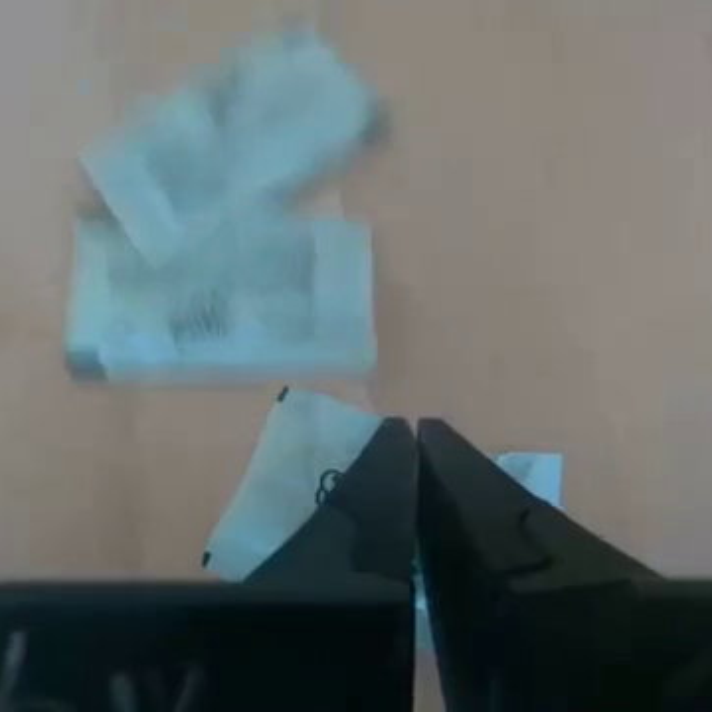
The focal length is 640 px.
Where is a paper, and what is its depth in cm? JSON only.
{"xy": [264, 125], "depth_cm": 14.1}
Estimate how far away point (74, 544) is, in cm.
11.9
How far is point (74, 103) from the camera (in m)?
0.141
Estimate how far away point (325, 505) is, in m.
0.072
